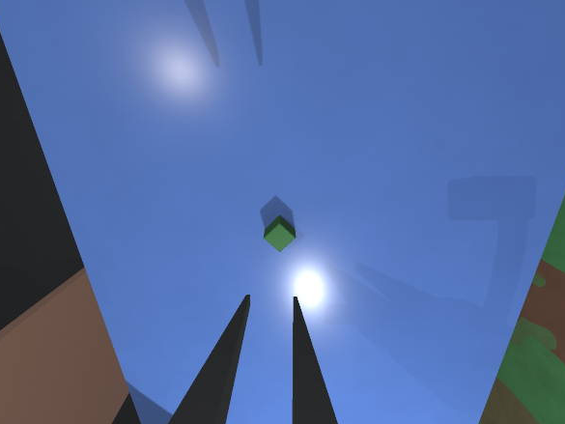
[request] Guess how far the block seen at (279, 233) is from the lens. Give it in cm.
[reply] Around 24.4 centimeters.
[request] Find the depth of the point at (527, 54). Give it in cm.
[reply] Around 21.2 centimeters.
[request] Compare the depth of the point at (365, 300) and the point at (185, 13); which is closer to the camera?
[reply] The point at (185, 13).
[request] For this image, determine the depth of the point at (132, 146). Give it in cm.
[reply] Around 23.9 centimeters.
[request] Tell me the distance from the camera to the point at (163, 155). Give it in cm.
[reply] Around 24.2 centimeters.
